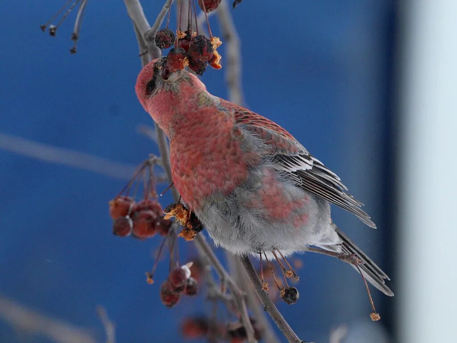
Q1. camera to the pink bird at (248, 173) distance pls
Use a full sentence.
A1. Relative to the camera, the pink bird at (248, 173) sits at a depth of 43.3 cm.

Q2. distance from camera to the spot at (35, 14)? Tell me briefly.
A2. The scene depth at the spot at (35, 14) is 58.7 cm.

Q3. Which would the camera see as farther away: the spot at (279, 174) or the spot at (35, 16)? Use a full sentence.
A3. Comparing how far the spot at (279, 174) and the spot at (35, 16) are from the camera, the farther is the spot at (35, 16).

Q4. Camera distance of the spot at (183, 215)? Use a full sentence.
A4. Relative to the camera, the spot at (183, 215) sits at a depth of 42.5 cm.

